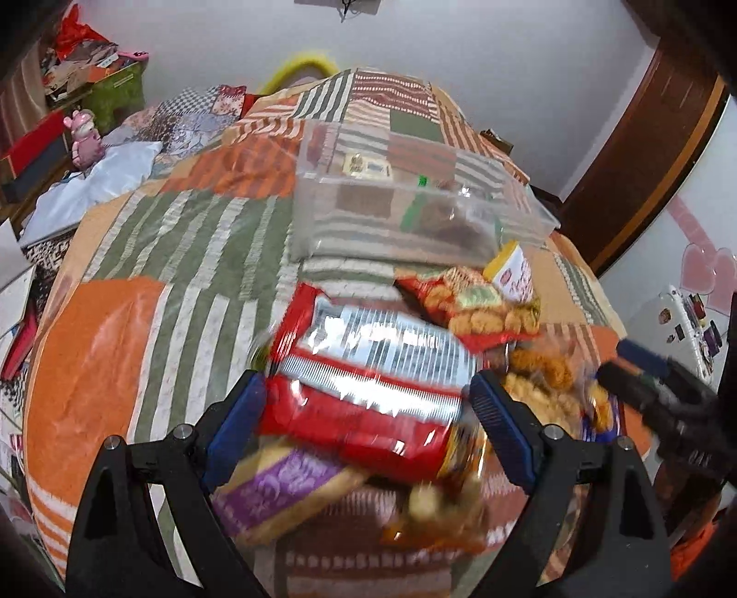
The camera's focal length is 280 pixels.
- farther from lens, the surface at <591, 204> or the surface at <395, 60>: the surface at <591, 204>
- d(the surface at <482, 86>, the surface at <235, 241>): 69.5 in
- farthest of the surface at <482, 86> and the surface at <235, 241>: the surface at <482, 86>
- distance camera to the surface at <208, 134>: 26.9 in
- the surface at <581, 152> distance to camera: 62.2 in
